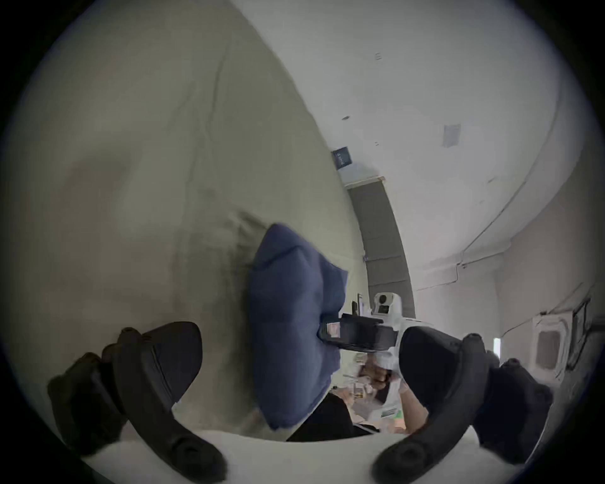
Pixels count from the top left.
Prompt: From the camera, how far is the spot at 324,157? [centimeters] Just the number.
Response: 72.0

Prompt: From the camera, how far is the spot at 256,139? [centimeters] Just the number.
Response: 21.2

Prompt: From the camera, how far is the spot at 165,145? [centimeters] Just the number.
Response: 9.1

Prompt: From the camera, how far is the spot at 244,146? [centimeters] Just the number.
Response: 18.5

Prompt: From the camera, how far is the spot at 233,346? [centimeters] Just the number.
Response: 12.2

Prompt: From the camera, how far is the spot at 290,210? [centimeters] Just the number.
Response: 27.8

